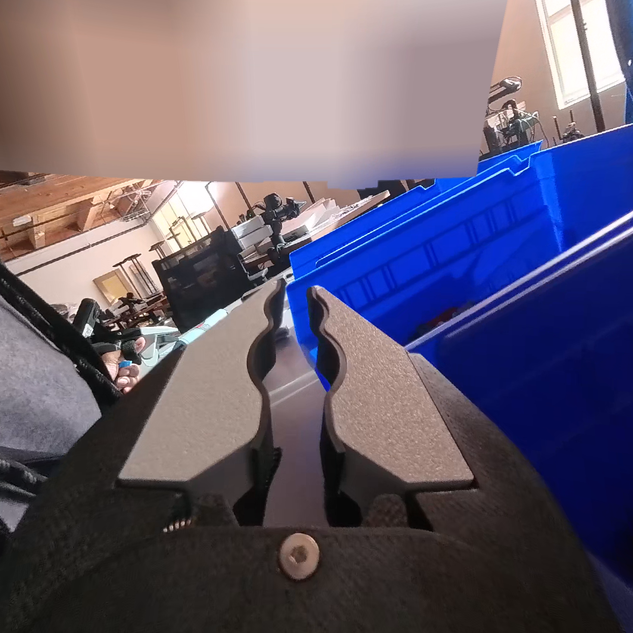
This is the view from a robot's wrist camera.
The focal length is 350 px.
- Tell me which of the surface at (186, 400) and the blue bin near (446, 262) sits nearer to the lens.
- the surface at (186, 400)
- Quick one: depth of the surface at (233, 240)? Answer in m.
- 1.69 m
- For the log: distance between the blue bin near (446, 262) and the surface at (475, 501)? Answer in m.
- 0.31 m
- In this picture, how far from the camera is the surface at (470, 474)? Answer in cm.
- 7 cm
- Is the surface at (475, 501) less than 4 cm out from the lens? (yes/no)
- no
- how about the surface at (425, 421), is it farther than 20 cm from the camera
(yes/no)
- no
